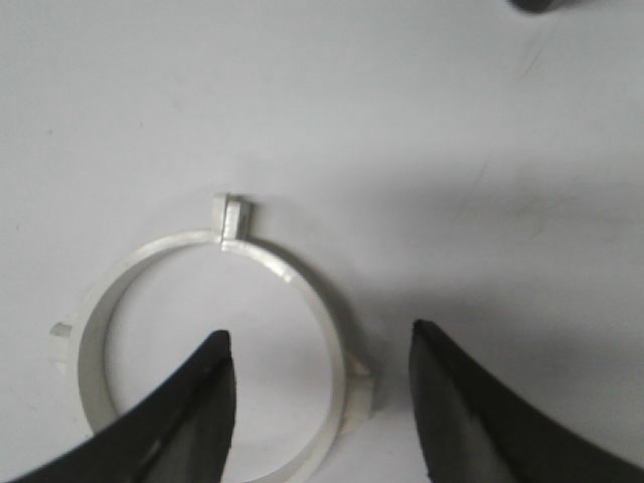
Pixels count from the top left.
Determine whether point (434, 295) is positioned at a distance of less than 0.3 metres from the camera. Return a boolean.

true

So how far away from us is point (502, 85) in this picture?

0.209 metres

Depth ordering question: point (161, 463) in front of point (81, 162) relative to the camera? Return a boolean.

true

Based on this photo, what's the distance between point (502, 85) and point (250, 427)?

0.184 metres

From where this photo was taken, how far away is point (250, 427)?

0.222 metres

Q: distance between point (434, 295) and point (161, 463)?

0.164 metres

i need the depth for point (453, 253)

0.214 metres

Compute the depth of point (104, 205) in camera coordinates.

0.226 metres

